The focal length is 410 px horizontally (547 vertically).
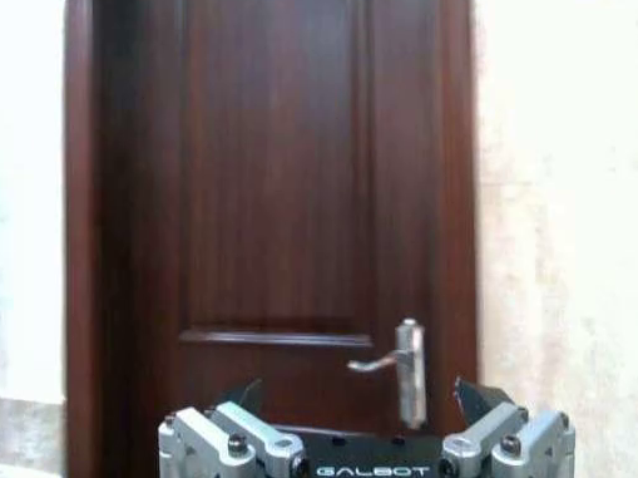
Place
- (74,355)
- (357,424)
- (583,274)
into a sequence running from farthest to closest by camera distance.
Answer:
(74,355), (357,424), (583,274)

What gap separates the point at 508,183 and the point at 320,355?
42.0cm

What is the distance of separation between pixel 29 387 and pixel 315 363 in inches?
25.72

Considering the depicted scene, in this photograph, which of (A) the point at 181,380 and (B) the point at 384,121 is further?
(A) the point at 181,380

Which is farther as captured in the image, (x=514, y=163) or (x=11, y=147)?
(x=11, y=147)

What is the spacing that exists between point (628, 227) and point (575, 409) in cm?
20.6

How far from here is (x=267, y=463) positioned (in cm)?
13.6

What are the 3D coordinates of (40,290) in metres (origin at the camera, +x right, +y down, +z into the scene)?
(-0.624, 0.087, 0.948)

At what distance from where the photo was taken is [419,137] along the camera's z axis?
2.484 feet

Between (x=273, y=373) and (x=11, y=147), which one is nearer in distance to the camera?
(x=273, y=373)

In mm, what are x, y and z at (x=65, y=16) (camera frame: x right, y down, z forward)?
(-537, -353, 909)

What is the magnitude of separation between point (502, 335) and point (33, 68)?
1104 mm

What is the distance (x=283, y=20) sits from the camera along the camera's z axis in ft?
2.858

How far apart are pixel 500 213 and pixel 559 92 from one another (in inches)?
6.20

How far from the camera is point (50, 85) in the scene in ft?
3.217

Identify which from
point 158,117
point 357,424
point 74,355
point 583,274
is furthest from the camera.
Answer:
point 158,117

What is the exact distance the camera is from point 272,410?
842mm

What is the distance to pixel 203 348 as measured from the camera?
0.904 meters

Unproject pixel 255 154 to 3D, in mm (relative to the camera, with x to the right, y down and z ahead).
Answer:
(-134, -133, 881)

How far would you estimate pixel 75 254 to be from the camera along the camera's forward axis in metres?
0.880

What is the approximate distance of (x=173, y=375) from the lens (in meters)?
0.926

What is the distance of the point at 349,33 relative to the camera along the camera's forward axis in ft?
2.685

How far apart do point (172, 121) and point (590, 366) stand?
0.889m
